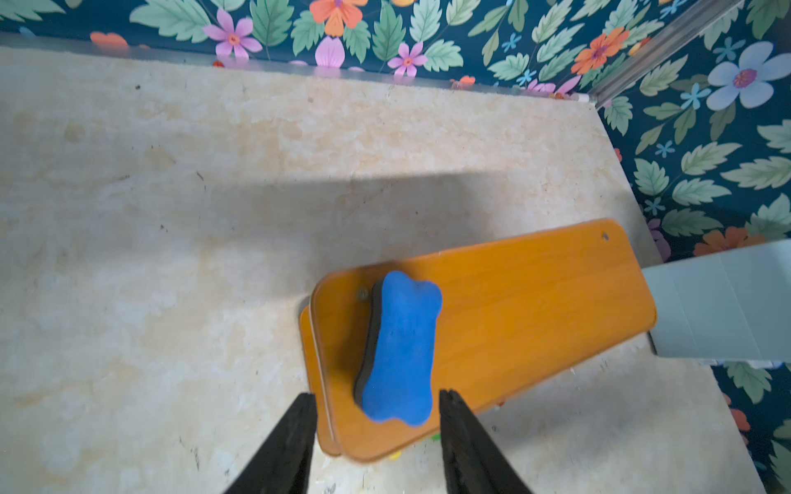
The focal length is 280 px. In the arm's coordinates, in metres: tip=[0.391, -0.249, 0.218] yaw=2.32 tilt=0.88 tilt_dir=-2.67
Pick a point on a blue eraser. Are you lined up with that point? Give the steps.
Blue eraser: at (394, 379)
Spot straight below the gripper: (346, 389)
Gap right in the picture ≈ 0.020 m
Gap up in the picture ≈ 0.005 m
Picture right, in the arm's axes = (cos(yaw), sin(yaw)) = (cos(2.32), sin(2.32)) = (-0.681, 0.732)
Picture up, in the arm's axes = (-sin(yaw), cos(yaw)) = (-0.732, -0.681)
Move = gap right · picture right + gap up · picture up = 0.020 · (-0.681, 0.732) + 0.005 · (-0.732, -0.681) = (-0.017, 0.011) m
Goal = tip + move = (0.391, -0.249) + (-0.017, 0.011) = (0.374, -0.238) m
Length of the move = √((-0.017)² + 0.011²) = 0.02025 m
Lined up (within 0.02 m)? 0.02025 ≥ 0.02, so no
